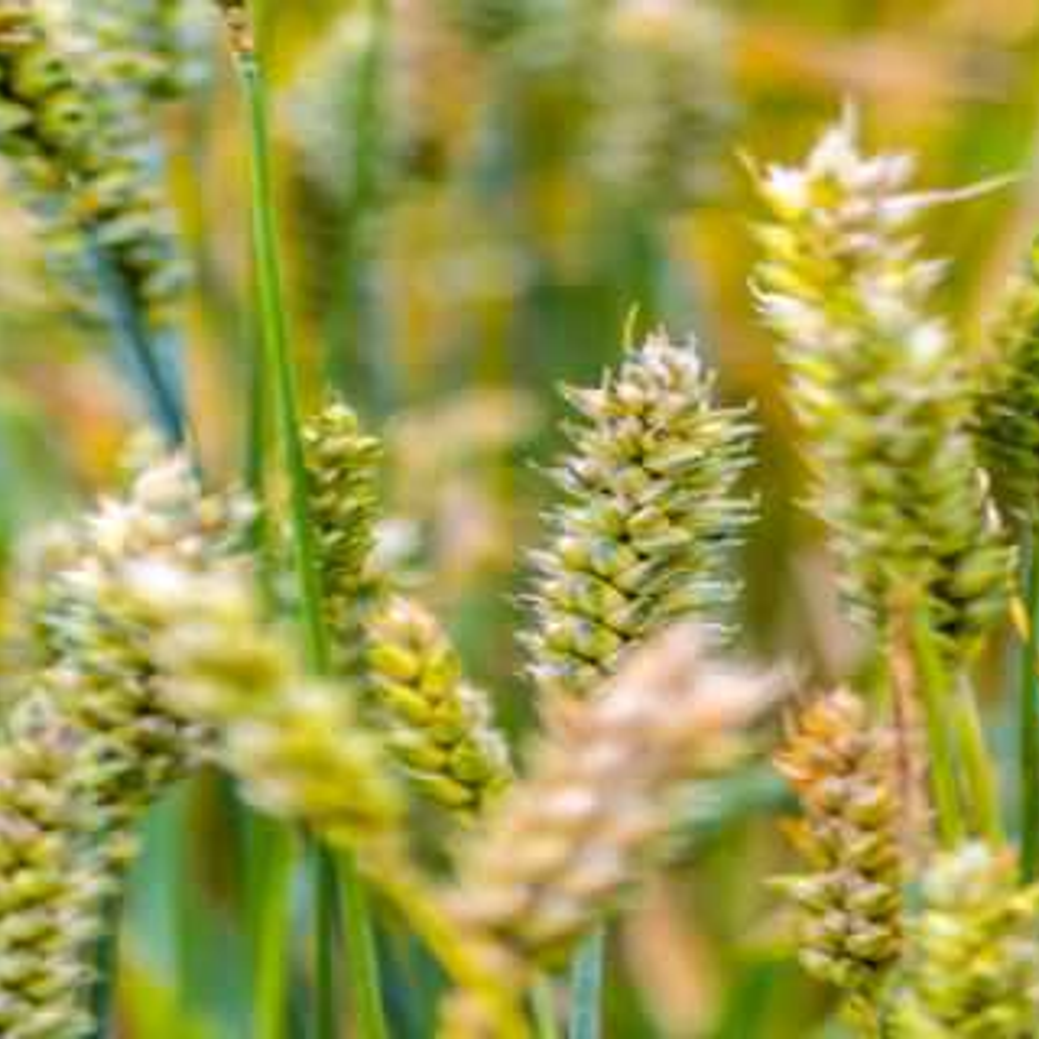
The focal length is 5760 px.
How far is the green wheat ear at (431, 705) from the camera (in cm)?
90.0
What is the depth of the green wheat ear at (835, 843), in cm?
90.1
